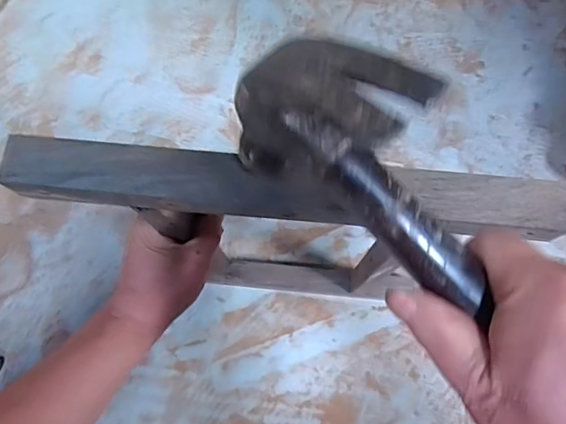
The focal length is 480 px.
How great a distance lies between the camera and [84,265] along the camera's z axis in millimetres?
657

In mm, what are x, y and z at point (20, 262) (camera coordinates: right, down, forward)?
(-350, 69, 655)

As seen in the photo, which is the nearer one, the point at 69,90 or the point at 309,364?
the point at 309,364

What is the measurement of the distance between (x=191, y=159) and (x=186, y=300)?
0.157 meters

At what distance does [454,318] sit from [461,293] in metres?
0.011

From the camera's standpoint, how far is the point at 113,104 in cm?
72.8

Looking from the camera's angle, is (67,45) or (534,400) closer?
(534,400)

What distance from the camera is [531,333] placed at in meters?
0.156

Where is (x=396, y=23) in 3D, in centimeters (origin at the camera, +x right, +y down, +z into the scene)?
(18.6, -30.6, 77.1)

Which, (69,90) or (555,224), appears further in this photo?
(69,90)

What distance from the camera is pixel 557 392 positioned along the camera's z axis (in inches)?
5.72

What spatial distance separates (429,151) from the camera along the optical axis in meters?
0.702

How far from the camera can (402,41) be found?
0.763 meters

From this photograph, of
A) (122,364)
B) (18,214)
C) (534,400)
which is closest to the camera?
(534,400)

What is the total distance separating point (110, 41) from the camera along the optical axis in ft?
2.484

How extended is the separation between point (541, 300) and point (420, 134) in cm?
58.9

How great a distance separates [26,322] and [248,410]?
30.8cm

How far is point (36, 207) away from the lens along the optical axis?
2.246 ft

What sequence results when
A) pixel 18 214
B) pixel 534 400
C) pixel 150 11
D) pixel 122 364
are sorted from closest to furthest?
pixel 534 400 < pixel 122 364 < pixel 18 214 < pixel 150 11

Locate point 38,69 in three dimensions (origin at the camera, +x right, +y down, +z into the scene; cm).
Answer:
(-37.4, -21.8, 75.3)

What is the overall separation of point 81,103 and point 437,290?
0.684 metres

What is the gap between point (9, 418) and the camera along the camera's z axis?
30.2cm

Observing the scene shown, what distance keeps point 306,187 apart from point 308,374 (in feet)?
1.348
